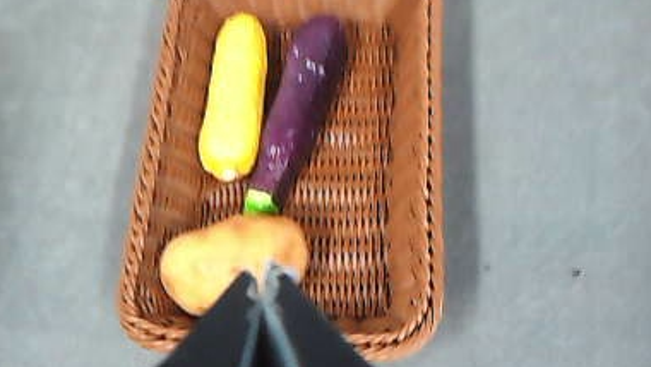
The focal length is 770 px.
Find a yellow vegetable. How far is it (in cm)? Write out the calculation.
Location: (240, 64)
Edge pixels: (208, 92), (262, 102)
Apparent size = √((262 - 208)² + (102 - 92)²) = 55 px
Real size ≈ 3.8 cm
Depth = focal length · real size / apparent size = 770 · 3.8 / 55 = 53.2 cm
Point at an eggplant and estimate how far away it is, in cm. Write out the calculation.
Location: (319, 43)
Edge pixels: (272, 108), (322, 124)
Apparent size = √((322 - 272)² + (124 - 108)²) = 52 px
Real size ≈ 3.6 cm
Depth = focal length · real size / apparent size = 770 · 3.6 / 52 = 53.3 cm
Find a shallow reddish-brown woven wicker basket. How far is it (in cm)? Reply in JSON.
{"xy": [365, 201], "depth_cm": 51.9}
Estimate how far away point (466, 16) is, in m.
0.580
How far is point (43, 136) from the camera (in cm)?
60.3
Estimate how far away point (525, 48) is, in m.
0.559
